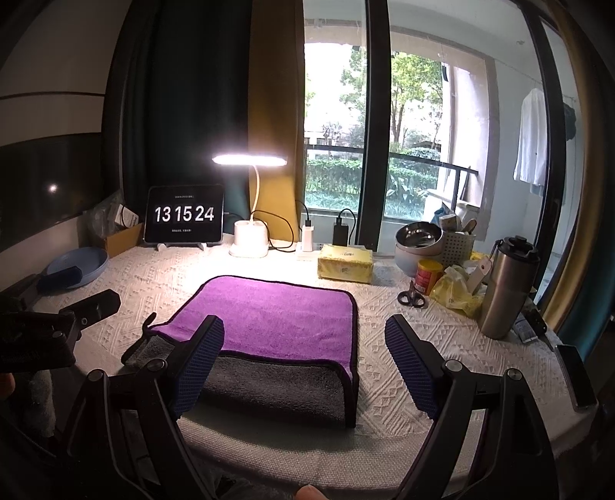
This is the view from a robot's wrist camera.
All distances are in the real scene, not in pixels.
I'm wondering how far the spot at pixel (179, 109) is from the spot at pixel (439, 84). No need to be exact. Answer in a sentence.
Measured in 3D, the distance from the spot at pixel (439, 84) to the spot at pixel (179, 109) is 2.73 metres.

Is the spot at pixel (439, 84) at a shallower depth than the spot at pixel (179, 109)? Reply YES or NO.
NO

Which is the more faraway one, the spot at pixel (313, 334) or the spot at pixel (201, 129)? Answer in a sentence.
Between the spot at pixel (313, 334) and the spot at pixel (201, 129), the object deeper in the scene is the spot at pixel (201, 129).

